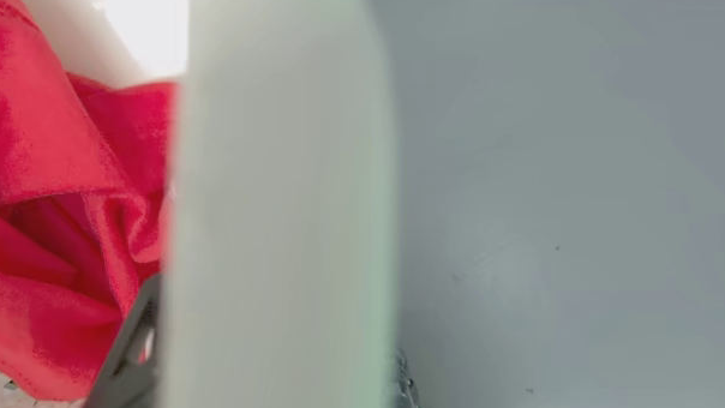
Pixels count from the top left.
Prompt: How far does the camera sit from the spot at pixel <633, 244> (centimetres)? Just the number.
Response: 47.6

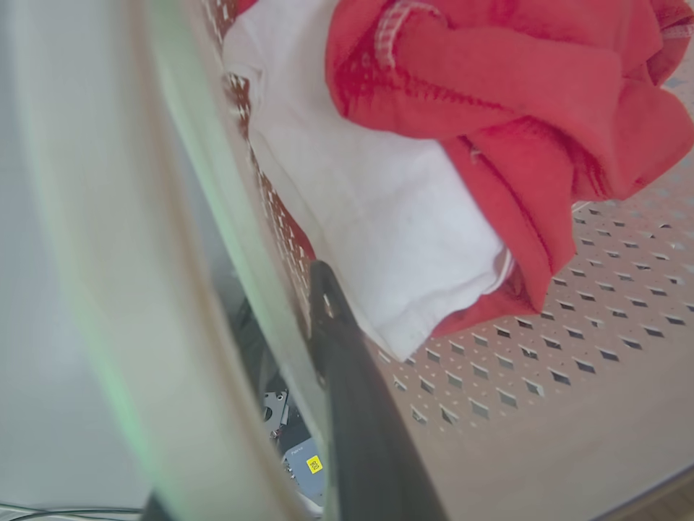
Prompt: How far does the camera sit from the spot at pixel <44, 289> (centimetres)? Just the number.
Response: 40.4

